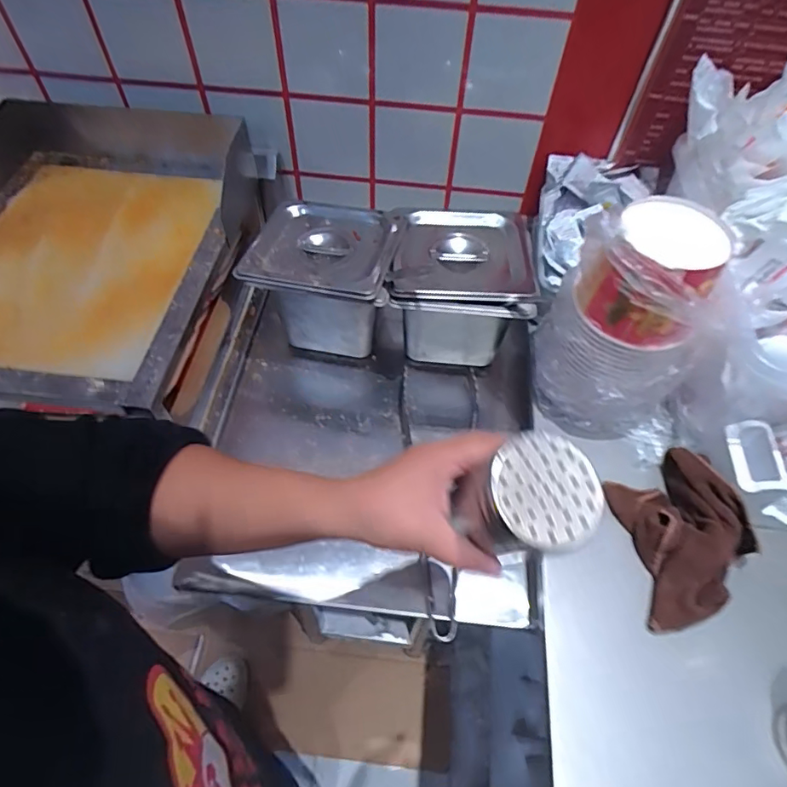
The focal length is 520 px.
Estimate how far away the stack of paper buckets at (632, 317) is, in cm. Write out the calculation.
Endpoints: (686, 201), (567, 433)
Physical size ≈ 27.6 cm
Apparent size = √((686 - 567)² + (433 - 201)²) = 261 px
Depth = focal length × physical size / apparent size = 520 × 27.6 / 261 = 55.0 cm
